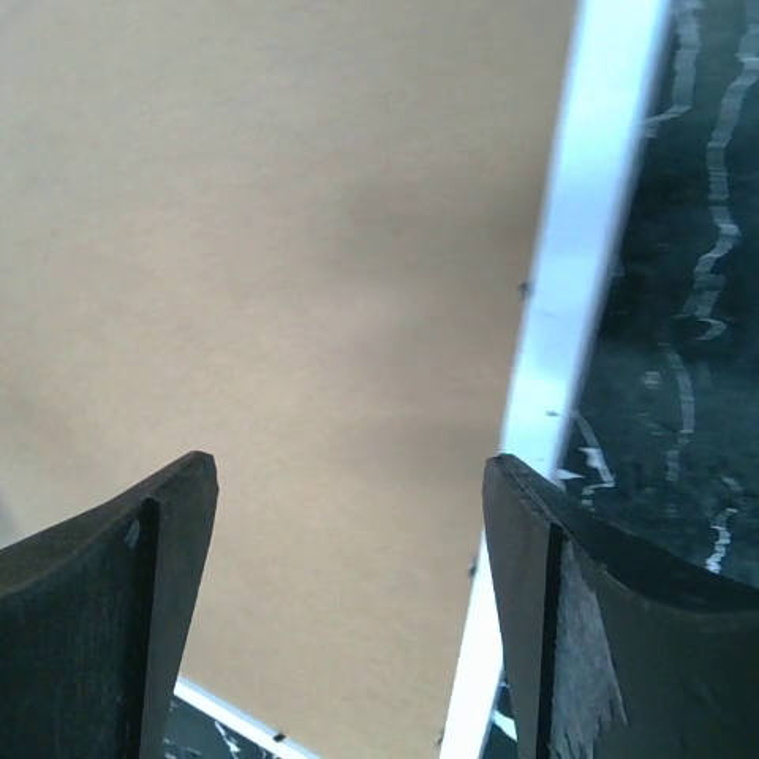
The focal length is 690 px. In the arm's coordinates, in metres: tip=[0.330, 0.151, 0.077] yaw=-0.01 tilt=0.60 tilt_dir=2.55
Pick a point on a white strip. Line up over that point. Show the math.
White strip: pixel (600, 177)
Where the gripper would land: (451, 356)
Gap right in the image ≈ 0.032 m
Gap up in the image ≈ 0.054 m
Image right, in the arm's axes = (cos(yaw), sin(yaw)) = (cos(-0.01), sin(-0.01)) = (1.000, -0.010)
Image up, in the arm's axes = (-sin(yaw), cos(yaw)) = (0.010, 1.000)
Move = gap right × image right + gap up × image up = 0.032 × (1.000, -0.010) + 0.054 × (0.010, 1.000) = (0.033, 0.054) m
New position = tip + move = (0.330, 0.151) + (0.033, 0.054) = (0.363, 0.205) m
Distance to move = √(0.033² + 0.054²) = 0.063 m
Lined up already (within 0.02 m)? 0.063 ≥ 0.02, so no
